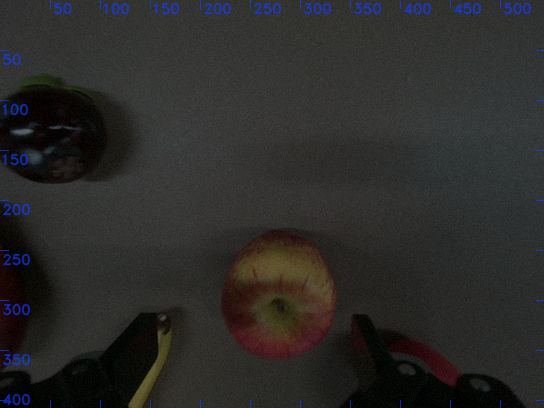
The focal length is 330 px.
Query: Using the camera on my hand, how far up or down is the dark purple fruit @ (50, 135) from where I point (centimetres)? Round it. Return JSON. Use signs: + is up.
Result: {"up_cm": 10}
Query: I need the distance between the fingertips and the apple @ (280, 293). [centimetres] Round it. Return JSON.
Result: {"result_cm": 3}
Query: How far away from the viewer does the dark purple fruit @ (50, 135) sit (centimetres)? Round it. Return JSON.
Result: {"result_cm": 18}
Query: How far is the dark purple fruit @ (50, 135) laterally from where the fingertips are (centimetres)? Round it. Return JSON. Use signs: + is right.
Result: {"right_cm": -12}
